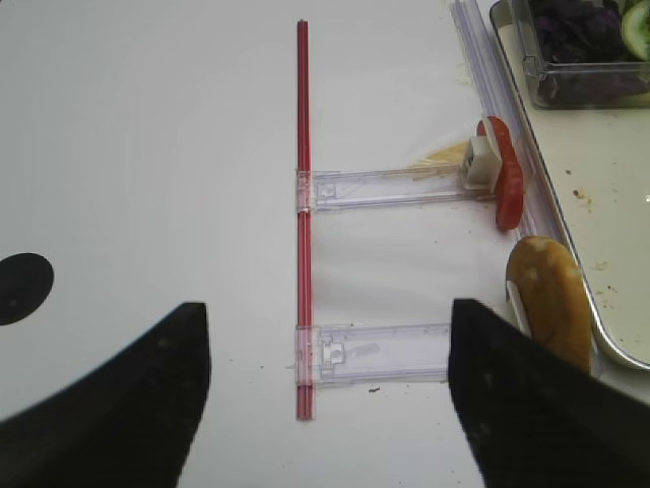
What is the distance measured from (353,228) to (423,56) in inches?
7.51

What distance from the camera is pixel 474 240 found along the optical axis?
1.138ft

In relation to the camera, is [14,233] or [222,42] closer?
[14,233]

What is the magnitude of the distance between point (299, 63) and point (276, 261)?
19.8cm

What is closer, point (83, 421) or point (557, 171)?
point (83, 421)

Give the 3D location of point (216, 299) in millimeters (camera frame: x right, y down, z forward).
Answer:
(-73, 52, 331)

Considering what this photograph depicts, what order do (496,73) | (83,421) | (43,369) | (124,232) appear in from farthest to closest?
1. (496,73)
2. (124,232)
3. (43,369)
4. (83,421)

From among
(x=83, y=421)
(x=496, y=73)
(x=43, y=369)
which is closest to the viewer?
(x=83, y=421)

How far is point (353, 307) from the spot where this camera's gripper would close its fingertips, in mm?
206

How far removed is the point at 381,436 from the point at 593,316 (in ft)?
0.450

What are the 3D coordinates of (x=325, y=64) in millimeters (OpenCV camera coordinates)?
(-1, -140, 446)

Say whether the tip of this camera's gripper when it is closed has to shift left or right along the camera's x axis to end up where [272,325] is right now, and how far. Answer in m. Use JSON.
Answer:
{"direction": "left", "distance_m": 0.035}

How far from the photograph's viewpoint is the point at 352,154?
1.285 ft

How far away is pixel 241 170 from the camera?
15.21 inches

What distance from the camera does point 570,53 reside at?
39.5 cm

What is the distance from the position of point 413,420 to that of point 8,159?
36.7cm

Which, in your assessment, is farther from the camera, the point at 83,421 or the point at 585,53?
the point at 585,53

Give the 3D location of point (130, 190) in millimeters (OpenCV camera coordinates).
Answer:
(-149, -23, 382)

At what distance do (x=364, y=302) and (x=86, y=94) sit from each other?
12.13 inches

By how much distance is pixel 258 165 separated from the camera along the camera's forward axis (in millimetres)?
388

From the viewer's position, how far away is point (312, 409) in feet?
0.962

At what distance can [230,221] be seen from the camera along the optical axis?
0.362 m

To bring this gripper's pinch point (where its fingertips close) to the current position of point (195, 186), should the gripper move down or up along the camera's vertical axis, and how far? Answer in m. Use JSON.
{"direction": "up", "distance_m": 0.054}

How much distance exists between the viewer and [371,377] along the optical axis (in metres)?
0.301

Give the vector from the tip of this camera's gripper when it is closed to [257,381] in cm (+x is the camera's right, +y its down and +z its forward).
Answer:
(-4.3, 6.9, 18.2)

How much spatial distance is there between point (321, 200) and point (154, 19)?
0.270 metres

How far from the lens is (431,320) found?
318 millimetres
